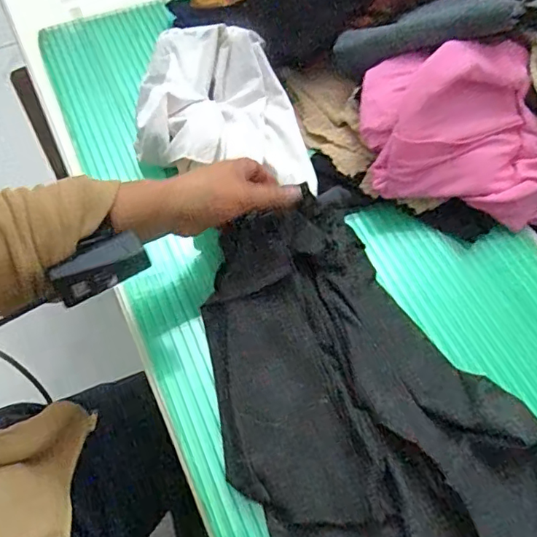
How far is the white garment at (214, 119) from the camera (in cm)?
61.3
